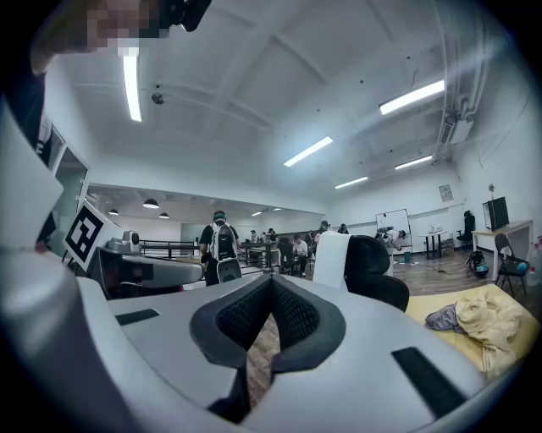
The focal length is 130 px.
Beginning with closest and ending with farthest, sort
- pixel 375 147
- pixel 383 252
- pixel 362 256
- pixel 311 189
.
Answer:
1. pixel 383 252
2. pixel 362 256
3. pixel 375 147
4. pixel 311 189

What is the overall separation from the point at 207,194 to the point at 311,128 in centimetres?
330.0

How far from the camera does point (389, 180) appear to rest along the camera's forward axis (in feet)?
12.736

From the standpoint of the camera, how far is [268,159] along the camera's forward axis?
415.1 cm

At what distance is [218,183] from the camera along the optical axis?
359.4 centimetres

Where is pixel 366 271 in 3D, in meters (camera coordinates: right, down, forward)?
(0.376, 0.232, 0.417)

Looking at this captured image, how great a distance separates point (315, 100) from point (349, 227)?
506.9 cm

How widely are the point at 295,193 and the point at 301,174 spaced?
80.7 centimetres

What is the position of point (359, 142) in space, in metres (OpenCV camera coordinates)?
(2.548, -2.068, 3.027)

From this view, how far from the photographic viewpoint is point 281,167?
4628mm

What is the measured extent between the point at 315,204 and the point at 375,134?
3.793 meters

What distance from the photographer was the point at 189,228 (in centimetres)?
722.3

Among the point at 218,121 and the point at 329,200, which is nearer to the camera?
the point at 218,121

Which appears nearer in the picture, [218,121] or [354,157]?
[218,121]

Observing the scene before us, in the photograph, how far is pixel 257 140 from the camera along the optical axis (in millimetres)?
3281

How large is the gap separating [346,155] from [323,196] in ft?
9.391

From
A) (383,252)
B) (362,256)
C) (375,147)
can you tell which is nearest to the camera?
(383,252)

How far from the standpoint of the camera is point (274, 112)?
8.014 feet

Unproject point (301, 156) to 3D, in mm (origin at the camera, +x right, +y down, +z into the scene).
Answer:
(660, -1273, 2667)

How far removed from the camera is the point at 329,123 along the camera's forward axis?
2.594 m

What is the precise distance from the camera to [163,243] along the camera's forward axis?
19.779 feet

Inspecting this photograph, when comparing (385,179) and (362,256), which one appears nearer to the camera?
(362,256)

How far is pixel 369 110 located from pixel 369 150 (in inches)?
62.00
